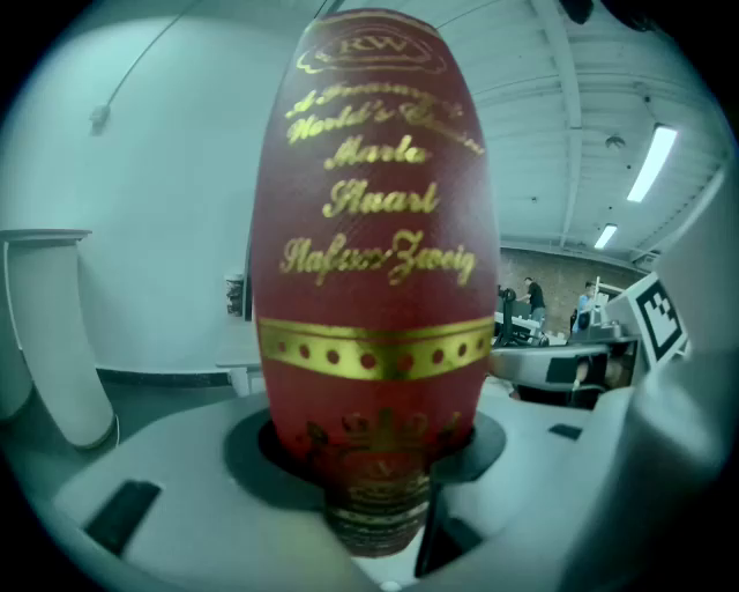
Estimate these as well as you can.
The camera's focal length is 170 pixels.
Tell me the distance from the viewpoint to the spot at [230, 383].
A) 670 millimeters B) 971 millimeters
A)
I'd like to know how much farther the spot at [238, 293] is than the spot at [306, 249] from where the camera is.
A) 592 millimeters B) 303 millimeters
A)
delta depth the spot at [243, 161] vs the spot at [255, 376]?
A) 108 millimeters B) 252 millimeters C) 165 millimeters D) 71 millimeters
A)
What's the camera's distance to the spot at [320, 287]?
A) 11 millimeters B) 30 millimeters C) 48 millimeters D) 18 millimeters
C)
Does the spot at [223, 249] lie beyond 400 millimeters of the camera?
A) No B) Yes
B)
